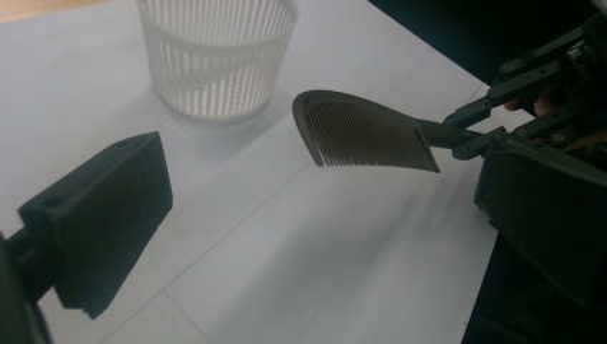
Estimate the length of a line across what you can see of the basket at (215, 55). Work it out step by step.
Real size ≈ 11.5 cm
Opposite edges: (148, 60), (281, 60)
Size in the image = 281 − 148 = 133 px
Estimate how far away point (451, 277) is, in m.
0.29
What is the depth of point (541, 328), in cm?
28.7
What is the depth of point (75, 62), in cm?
29.4
